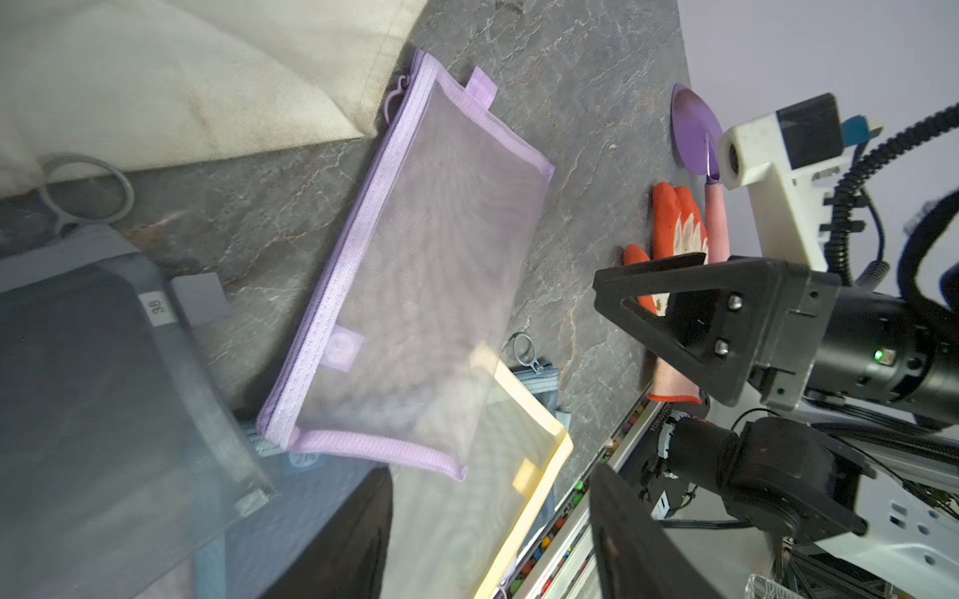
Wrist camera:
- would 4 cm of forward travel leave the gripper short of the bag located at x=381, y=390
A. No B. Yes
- B
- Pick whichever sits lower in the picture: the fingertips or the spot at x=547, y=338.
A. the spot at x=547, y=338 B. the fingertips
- B
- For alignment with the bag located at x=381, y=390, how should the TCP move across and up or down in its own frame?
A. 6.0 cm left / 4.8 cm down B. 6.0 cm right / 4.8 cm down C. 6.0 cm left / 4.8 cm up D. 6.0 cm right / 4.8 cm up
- A
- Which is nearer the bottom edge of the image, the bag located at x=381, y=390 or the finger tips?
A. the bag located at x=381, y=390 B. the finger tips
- B
